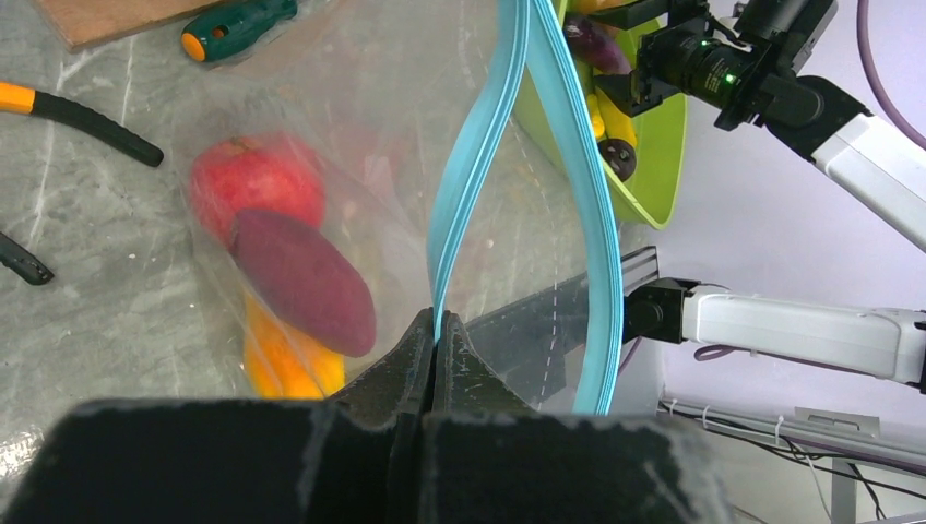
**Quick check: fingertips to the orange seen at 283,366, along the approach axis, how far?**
Approx. 54 mm

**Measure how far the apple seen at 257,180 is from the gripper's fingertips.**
Approx. 177 mm

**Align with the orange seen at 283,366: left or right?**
Left

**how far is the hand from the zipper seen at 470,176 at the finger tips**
Approx. 52 mm

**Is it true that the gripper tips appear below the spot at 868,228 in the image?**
Yes

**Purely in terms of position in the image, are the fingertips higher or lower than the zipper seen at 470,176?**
Lower

